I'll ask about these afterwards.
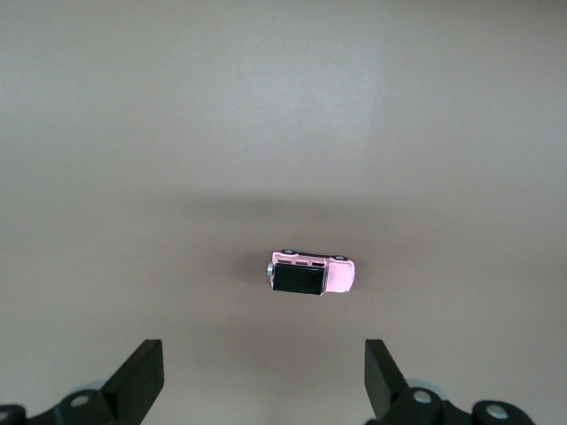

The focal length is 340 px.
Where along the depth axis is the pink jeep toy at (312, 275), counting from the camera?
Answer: 48.7 centimeters
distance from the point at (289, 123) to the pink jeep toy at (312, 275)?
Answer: 21.9 centimeters
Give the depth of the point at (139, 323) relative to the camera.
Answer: 56.4 centimeters
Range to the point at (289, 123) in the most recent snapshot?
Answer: 48.9 centimeters
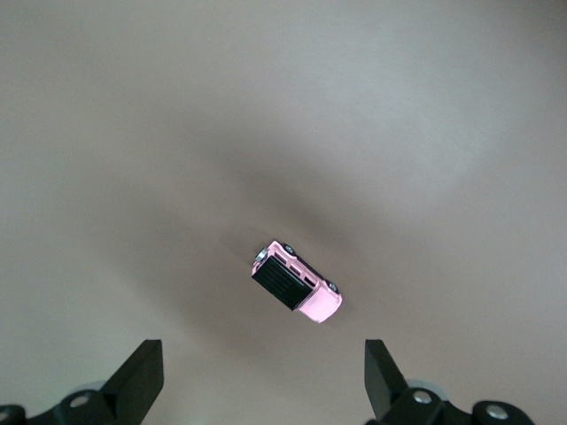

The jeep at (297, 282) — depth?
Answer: 42.9 centimeters
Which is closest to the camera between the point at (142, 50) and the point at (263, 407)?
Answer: The point at (142, 50)
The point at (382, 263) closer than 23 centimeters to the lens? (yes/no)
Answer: No
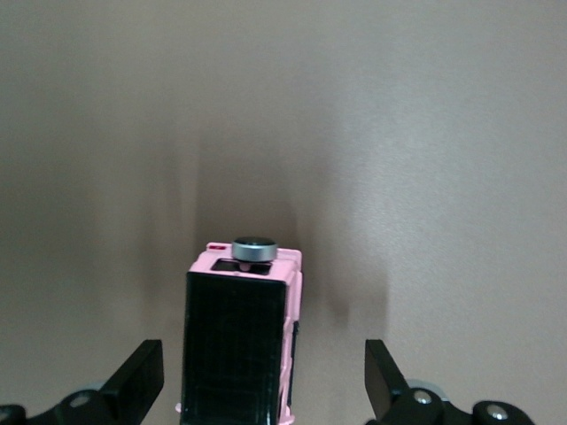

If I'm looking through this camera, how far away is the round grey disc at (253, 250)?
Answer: 14.5 centimeters
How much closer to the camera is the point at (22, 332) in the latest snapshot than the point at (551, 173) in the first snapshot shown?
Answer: 29.1 centimeters
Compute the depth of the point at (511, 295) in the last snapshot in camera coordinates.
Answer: 17.5 centimeters
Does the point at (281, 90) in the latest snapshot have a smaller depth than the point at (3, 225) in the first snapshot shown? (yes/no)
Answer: Yes
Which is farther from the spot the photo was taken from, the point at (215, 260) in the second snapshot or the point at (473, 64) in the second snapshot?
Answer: The point at (215, 260) in the second snapshot
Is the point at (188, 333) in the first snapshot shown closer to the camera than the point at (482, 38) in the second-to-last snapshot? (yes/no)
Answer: No
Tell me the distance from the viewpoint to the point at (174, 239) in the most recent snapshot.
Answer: 19.1 centimeters
